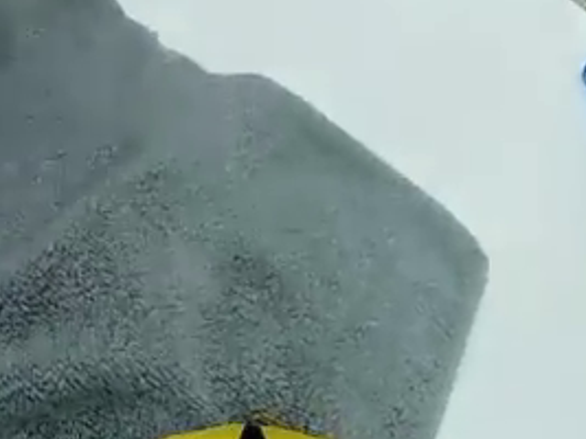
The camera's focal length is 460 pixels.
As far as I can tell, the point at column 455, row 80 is 301 mm from the camera.
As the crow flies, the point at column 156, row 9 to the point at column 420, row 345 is 222 mm.
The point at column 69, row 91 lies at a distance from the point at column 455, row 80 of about 250 mm.
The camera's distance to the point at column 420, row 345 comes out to 145 mm.
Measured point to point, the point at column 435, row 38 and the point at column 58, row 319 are 334 mm apart.
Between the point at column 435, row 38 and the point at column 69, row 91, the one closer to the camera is the point at column 69, row 91.
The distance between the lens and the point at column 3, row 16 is 140 mm.
